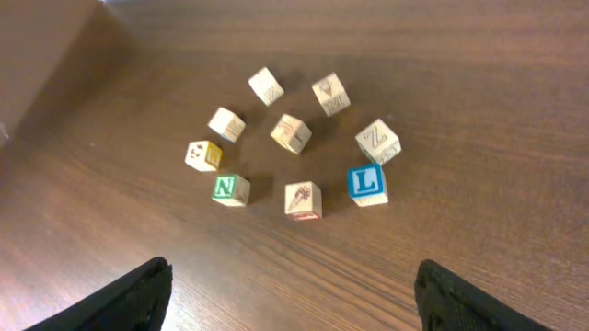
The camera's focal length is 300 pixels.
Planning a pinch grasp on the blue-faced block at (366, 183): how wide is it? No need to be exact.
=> Somewhere near 32 mm.
